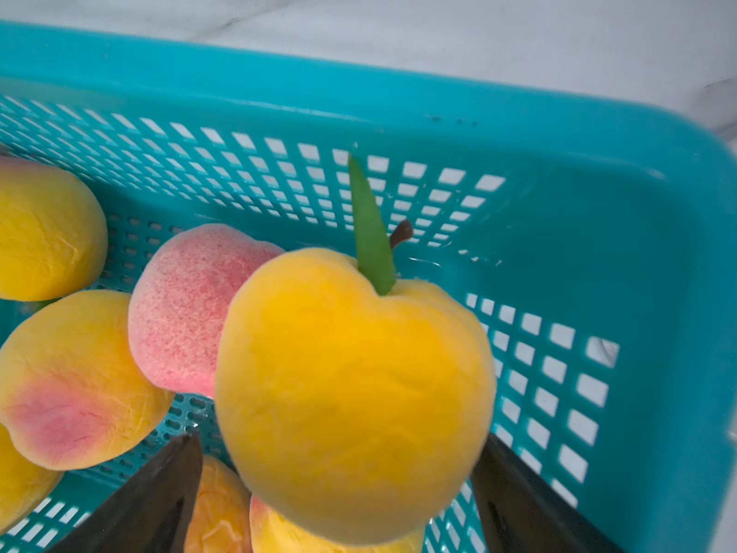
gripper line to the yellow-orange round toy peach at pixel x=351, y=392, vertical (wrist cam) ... 3.5 cm up
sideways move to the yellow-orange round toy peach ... 0.4 cm right
